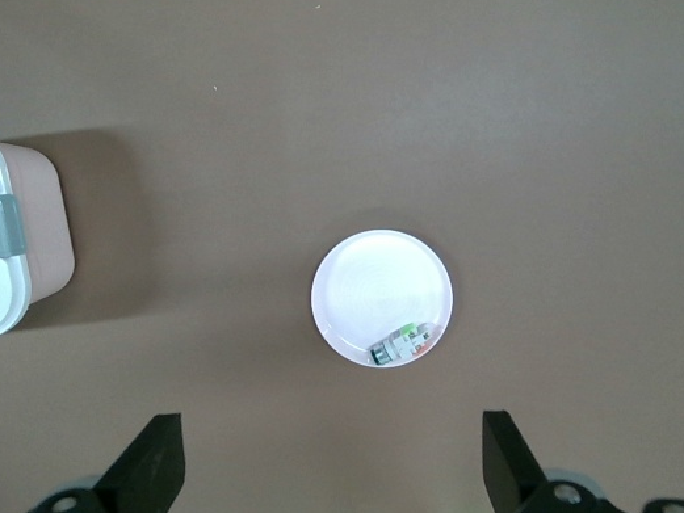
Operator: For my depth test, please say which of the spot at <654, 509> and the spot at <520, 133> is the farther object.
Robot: spot at <520, 133>
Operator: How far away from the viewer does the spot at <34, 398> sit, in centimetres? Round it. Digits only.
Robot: 74
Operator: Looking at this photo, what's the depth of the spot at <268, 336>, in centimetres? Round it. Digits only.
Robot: 70
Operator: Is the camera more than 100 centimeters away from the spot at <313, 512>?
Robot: no
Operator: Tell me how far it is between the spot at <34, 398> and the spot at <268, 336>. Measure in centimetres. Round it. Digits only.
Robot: 35
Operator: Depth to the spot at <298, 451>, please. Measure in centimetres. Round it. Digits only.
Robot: 73
